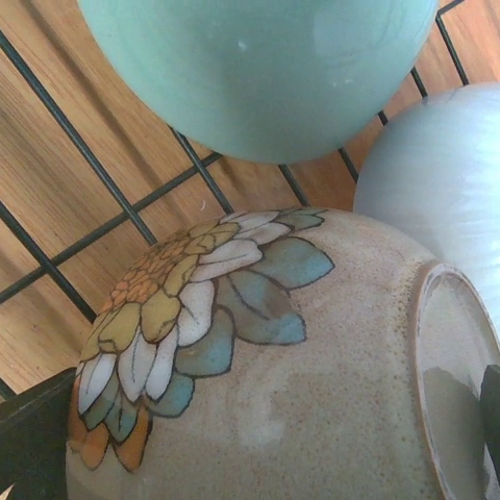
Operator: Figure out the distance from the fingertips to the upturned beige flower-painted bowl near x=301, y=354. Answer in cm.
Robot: 3.1 centimetres.
